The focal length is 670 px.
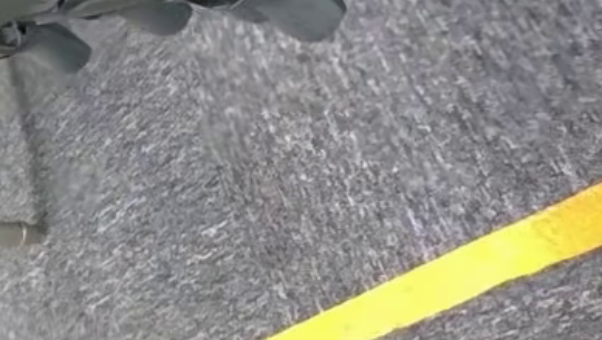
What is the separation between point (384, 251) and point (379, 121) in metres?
0.102

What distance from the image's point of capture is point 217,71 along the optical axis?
2.079ft

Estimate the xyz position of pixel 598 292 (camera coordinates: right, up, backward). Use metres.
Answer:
(0.186, -0.079, -0.472)

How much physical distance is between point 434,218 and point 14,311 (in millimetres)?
525

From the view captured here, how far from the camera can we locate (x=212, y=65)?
63.7cm

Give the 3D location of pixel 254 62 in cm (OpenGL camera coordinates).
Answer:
(-4.4, 9.7, -61.3)

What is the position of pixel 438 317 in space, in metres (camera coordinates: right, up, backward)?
(0.098, -0.109, -0.521)

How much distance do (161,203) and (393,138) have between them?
0.244m

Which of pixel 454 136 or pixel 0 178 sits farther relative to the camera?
pixel 0 178

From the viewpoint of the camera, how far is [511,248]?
500 millimetres

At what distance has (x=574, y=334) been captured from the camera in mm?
477

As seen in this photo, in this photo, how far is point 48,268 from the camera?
2.437ft

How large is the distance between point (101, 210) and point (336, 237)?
280mm

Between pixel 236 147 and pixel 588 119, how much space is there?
0.918 ft

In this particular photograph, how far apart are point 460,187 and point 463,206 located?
0.045ft

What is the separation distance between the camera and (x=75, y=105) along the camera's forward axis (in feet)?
2.401

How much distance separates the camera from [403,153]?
0.541 m

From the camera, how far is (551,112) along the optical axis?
492 mm

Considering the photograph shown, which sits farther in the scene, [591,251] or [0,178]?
[0,178]

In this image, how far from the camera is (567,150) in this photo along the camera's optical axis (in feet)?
1.596
